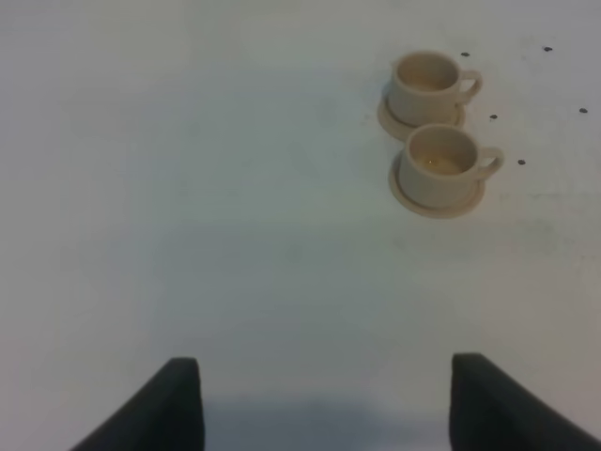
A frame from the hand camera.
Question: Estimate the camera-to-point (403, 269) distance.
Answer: approx. 0.379 metres

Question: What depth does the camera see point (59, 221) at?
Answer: approx. 0.404 metres

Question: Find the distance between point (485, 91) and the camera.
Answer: approx. 0.470 metres

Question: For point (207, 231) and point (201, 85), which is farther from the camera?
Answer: point (201, 85)

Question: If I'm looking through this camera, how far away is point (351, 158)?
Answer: approx. 0.433 metres

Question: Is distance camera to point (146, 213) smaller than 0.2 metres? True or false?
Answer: false

